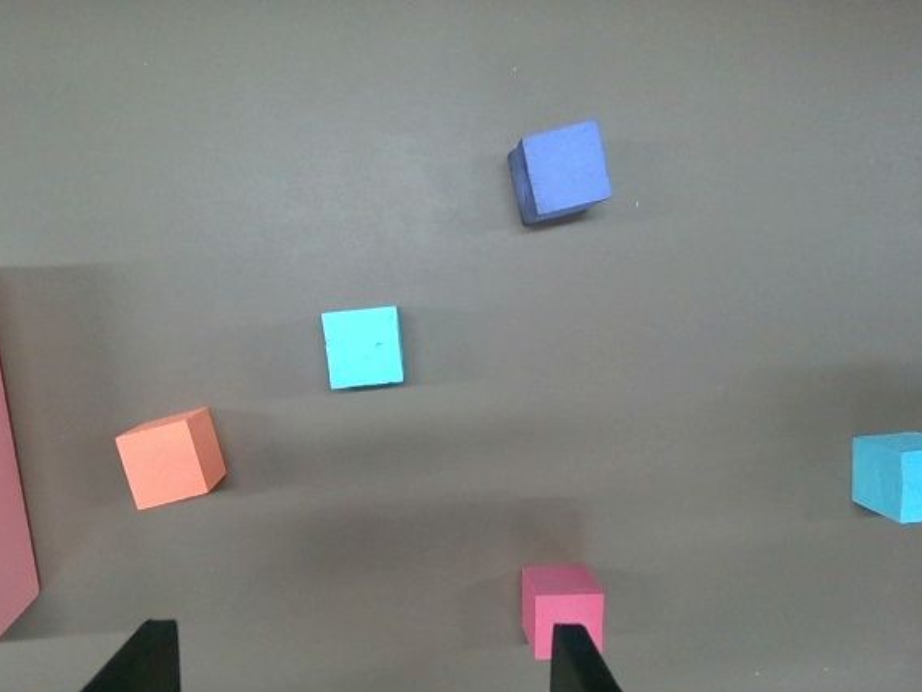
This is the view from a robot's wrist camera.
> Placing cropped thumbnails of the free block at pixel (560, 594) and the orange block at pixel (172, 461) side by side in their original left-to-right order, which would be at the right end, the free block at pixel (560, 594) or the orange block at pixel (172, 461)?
The free block.
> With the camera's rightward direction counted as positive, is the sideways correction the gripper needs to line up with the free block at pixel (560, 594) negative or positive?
Positive.
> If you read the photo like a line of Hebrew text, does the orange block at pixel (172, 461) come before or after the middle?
After.
